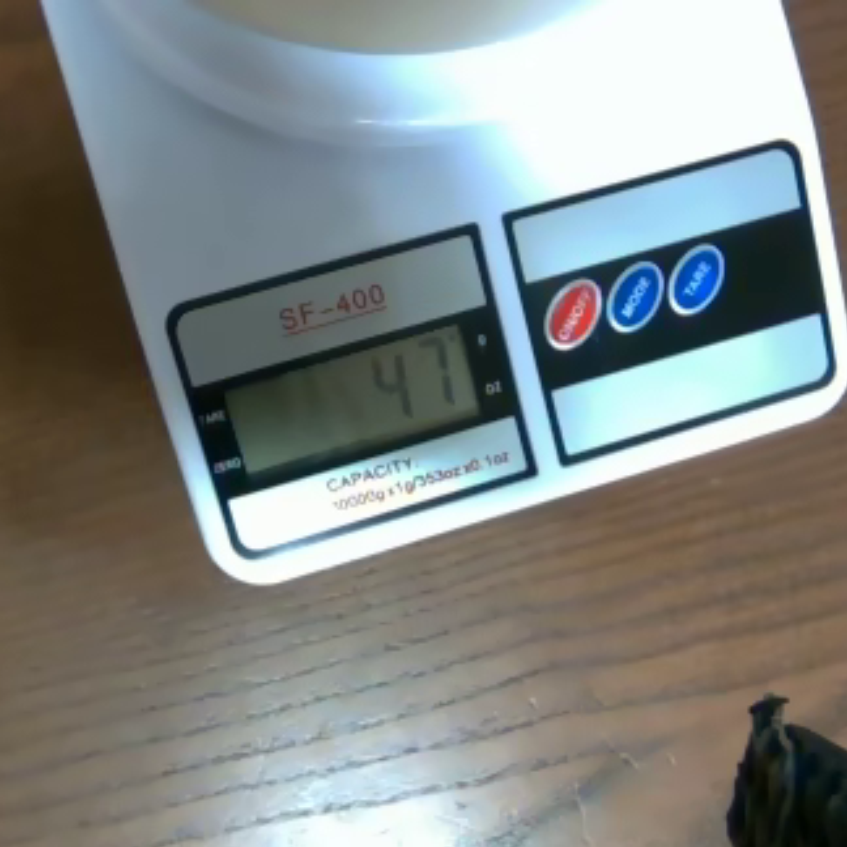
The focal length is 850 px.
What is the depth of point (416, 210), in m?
0.174
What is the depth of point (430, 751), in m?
0.198
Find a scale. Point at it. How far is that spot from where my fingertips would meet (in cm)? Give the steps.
Where the fingertips would meet: at (326, 773), depth: about 9.5 cm
Scale: at (477, 249), depth: about 17.6 cm
Ahead = object depth - fingertip depth = 17.6 - 9.5 = 8.1 cm
Right of the fingertips: about 3.0 cm
Down from the fingertips: about -8.0 cm
Straight-line distance = sqrt(ahead^2 + right^2 + down^2) = sqrt(8.1^2 + 3.0^2 + (-8.0)^2) = 11.8 cm
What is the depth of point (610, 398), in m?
0.184
